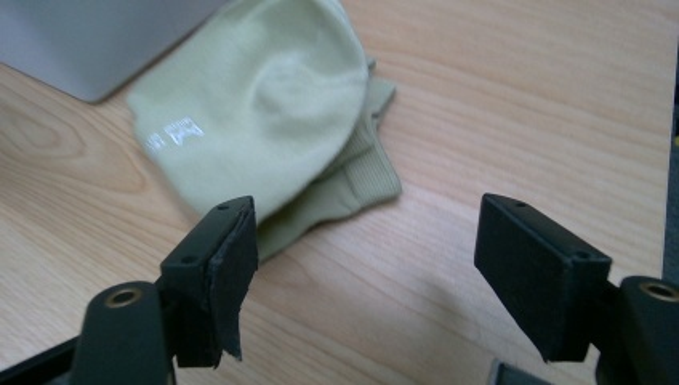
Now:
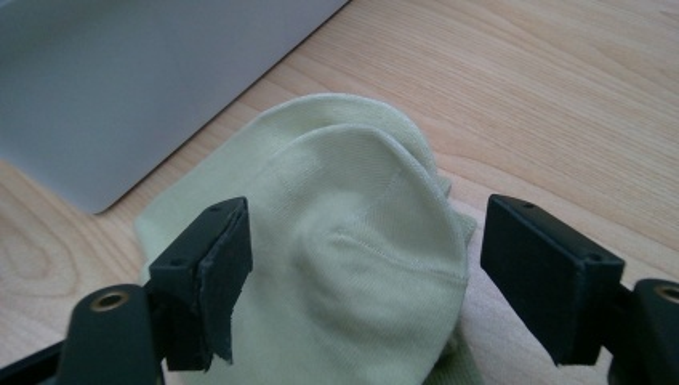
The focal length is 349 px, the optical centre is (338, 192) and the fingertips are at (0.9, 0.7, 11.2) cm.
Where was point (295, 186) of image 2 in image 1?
[250, 51]
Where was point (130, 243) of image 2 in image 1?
[124, 121]
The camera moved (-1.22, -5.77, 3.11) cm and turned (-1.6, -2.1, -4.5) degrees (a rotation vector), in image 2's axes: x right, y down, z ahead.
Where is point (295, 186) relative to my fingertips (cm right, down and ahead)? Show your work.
In image 1: (250, 51)
Lens distortion: small
With the camera's turn undone = (250, 51) rotated by (1.6, 2.1, 4.5) degrees = (274, 35)
Parallax in y = 35 - 186 = -151 px
Pixels from centre = 35 - 192 = -157 px
Depth = (focal length * move down - pixels from centre * move ahead) / parallax = (349 * (-5.77) - (-157) * 3.11) / (-151) = (-2013.73 - (-488.27)) / (-151) = -1525.46 / (-151) = 10.1 cm
Right of the camera = (x - centre x) * depth / focal length = (295 - 338) * 10.1 / 349 = -1.2 cm
Down from the camera = (y - centre y) * depth / focal length = (186 - 192) * 10.1 / 349 = -0.2 cm
Offset = (right, down, depth) - fingertips = (-1.2, -0.2, 10.1) - (0.9, 0.7, 11.2) = (-2.1, -0.9, -1.1) cm
Is that point where the fingertips would close? maybe
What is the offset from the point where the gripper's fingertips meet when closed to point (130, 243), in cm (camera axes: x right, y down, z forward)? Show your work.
In image 1: (124, 121)
Lens distortion: small
With the camera's turn undone = (124, 121) rotated by (1.6, 2.1, 4.5) degrees = (146, 97)
Parallax in y = 97 - 243 = -146 px
Pixels from centre = 97 - 192 = -95 px
Depth = (focal length * move down - pixels from centre * move ahead) / parallax = (349 * (-5.77) - (-95) * 3.11) / (-146) = (-2013.73 - (-295.45)) / (-146) = -1718.28 / (-146) = 11.8 cm
Right of the camera = (x - centre x) * depth / focal length = (130 - 338) * 11.8 / 349 = -7.0 cm
Down from the camera = (y - centre y) * depth / focal length = (243 - 192) * 11.8 / 349 = 1.7 cm
Offset = (right, down, depth) - fingertips = (-7.0, 1.7, 11.8) - (0.9, 0.7, 11.2) = (-7.9, 1.0, 0.6) cm
Is that point where the fingertips would close? no
